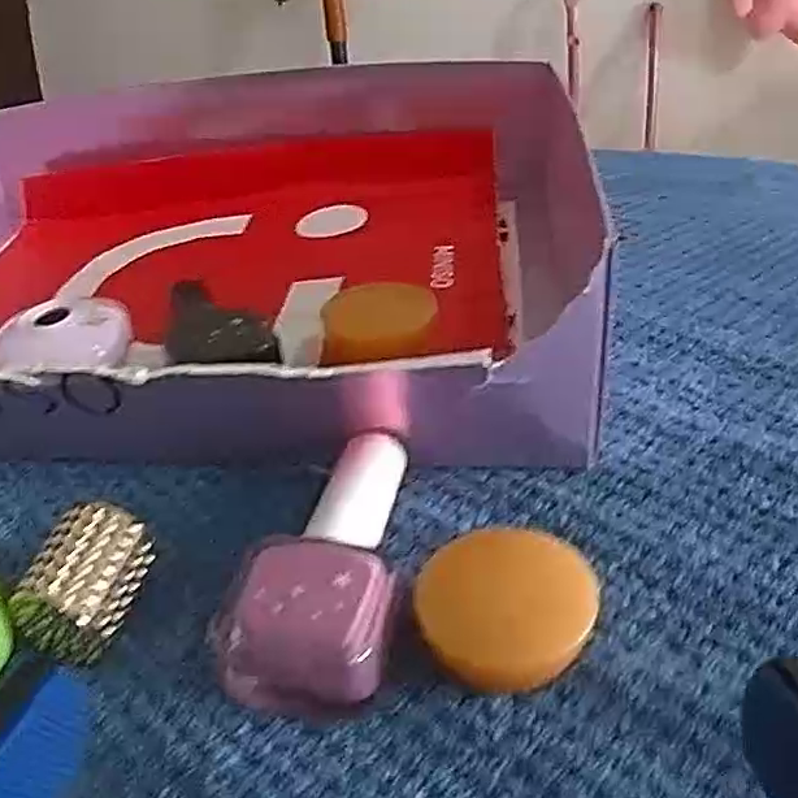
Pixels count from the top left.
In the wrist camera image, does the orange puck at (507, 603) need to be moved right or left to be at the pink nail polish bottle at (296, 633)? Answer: left
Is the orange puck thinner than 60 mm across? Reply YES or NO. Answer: YES
